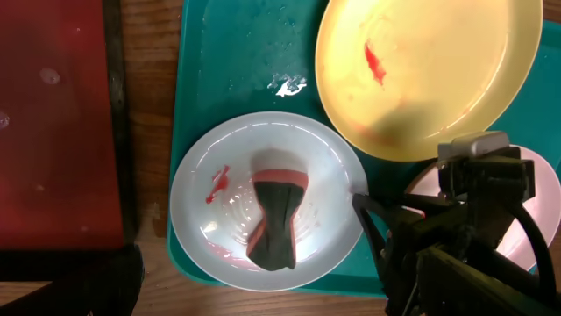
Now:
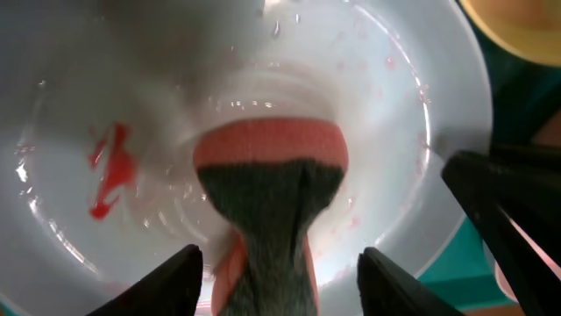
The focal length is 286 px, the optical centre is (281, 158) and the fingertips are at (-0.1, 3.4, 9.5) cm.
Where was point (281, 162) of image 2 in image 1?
[282, 183]
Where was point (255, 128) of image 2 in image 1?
[276, 173]
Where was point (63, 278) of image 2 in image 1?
[188, 227]
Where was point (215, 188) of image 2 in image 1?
[260, 189]
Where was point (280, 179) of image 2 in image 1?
[281, 189]
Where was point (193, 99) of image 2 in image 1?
[254, 160]
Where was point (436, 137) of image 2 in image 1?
[350, 186]
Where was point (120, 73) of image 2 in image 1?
[232, 148]
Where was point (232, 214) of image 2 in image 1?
[264, 198]
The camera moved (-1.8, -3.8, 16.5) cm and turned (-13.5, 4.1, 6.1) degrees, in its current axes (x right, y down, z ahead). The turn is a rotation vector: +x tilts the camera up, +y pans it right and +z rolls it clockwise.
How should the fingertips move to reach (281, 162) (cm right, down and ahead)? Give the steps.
Match in image 1: (282, 183)
Lens distortion: small
With the camera's turn undone = (282, 183) rotated by (13.5, -4.1, -6.1) degrees = (260, 116)
Disparity in y = 116 - 162 = -46 px
Pixels from centre = 116 - 158 = -42 px
Depth = (focal length · move down - pixels from centre · move ahead) / disparity = (286 · (-3.8) - (-42) · 16.5) / (-46) = (-1086.8 - (-693)) / (-46) = -393.8 / (-46) = 8.6 cm
Right of the camera = (x - centre x) · depth / focal length = (281 - 281) · 8.6 / 286 = 0.0 cm
Down from the camera = (y - centre y) · depth / focal length = (162 - 158) · 8.6 / 286 = 0.1 cm
Offset = (right, down, depth) - fingertips = (0.0, 0.1, 8.6) - (-0.1, 3.4, 9.5) = (0.1, -3.3, -0.9) cm
Between the fingers? no
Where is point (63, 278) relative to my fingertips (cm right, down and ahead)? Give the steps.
Match in image 1: (188, 227)
Lens distortion: small
With the camera's turn undone = (188, 227) rotated by (13.5, -4.1, -6.1) degrees = (173, 170)
Disparity in x = 173 - 63 = 110 px
Pixels from centre = 173 - 281 = -108 px
Depth = (focal length · move right - pixels from centre · move ahead) / disparity = (286 · (-1.8) - (-108) · 16.5) / 110 = (-514.8 - (-1782)) / 110 = 1267.2 / 110 = 11.5 cm
Right of the camera ≈ -8.9 cm
Down from the camera ≈ 4.9 cm
Offset = (right, down, depth) - fingertips = (-8.9, 4.9, 11.5) - (-0.1, 3.4, 9.5) = (-8.8, 1.5, 2.0) cm
Between the fingers? no
